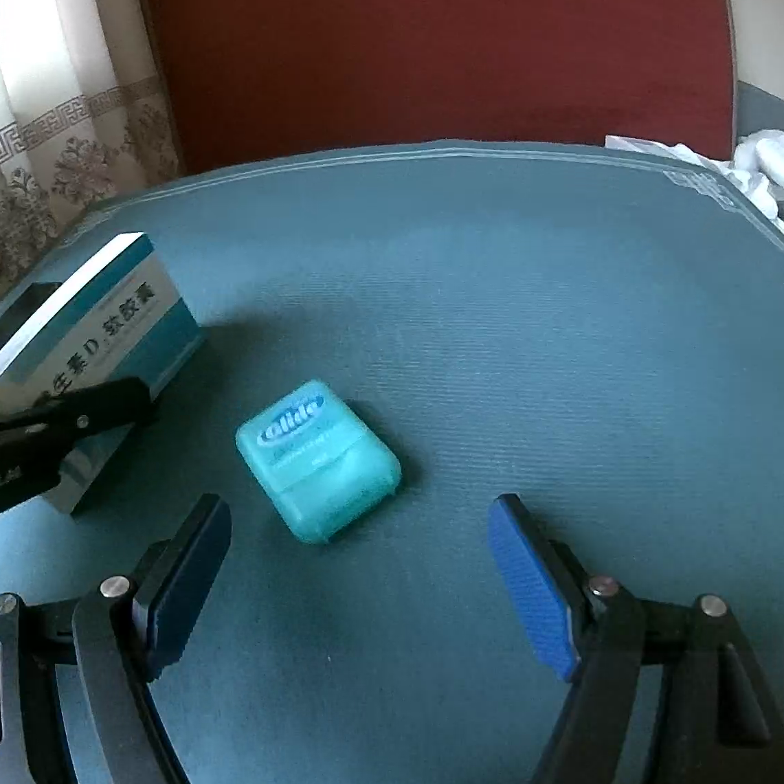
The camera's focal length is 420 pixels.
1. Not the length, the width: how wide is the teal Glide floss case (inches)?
1.4 inches
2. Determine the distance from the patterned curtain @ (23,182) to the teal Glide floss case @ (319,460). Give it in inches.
23.0 inches
